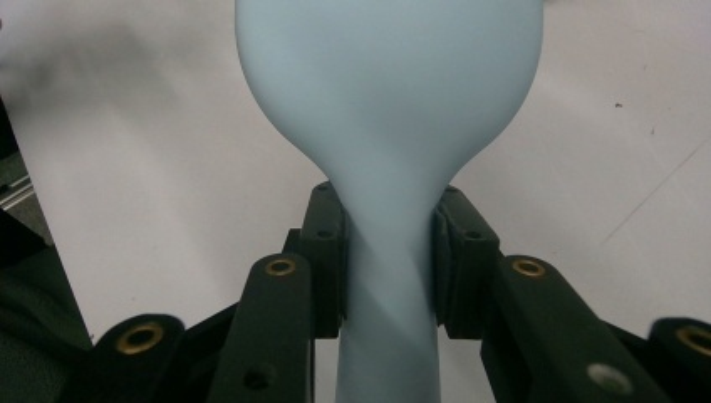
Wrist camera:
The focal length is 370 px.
- Point (x=537, y=298) closer than 8 cm to the lens? Return a boolean.
- true
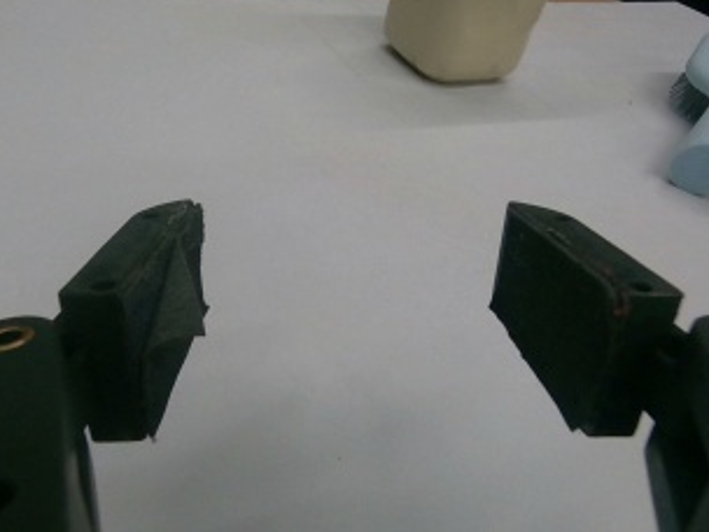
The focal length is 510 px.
- Point (x=211, y=327) closer than 34 cm to the lens? Return a boolean.
- true
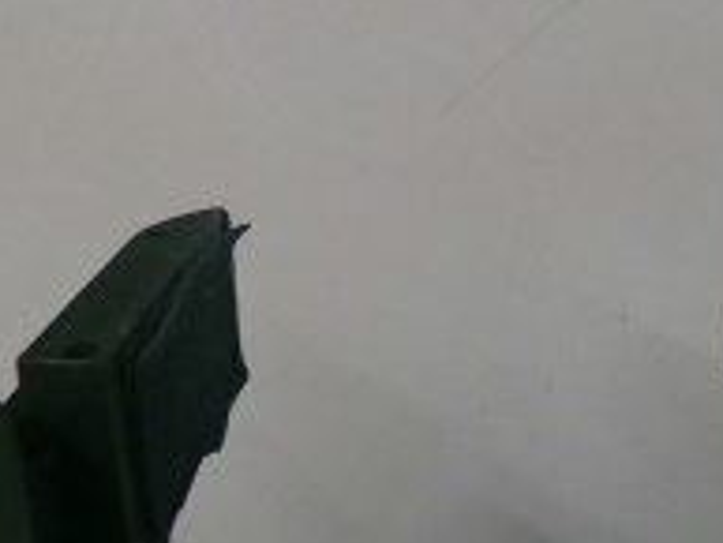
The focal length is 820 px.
- Point (x=481, y=234) closer than 30 cm to the lens? Return a boolean.
- true
